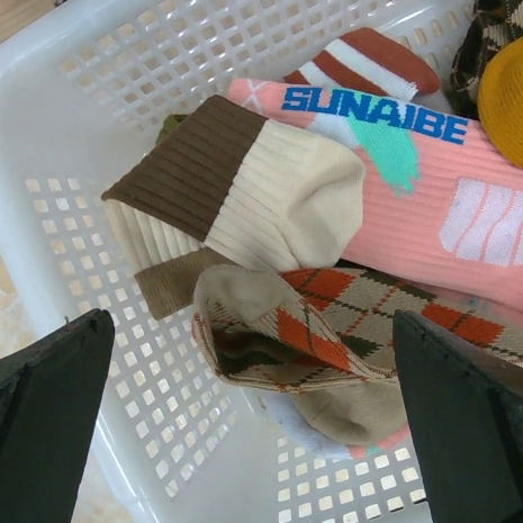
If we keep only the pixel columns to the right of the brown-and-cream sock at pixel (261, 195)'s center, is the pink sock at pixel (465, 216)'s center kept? yes
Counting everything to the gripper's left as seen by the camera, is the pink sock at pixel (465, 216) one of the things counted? no
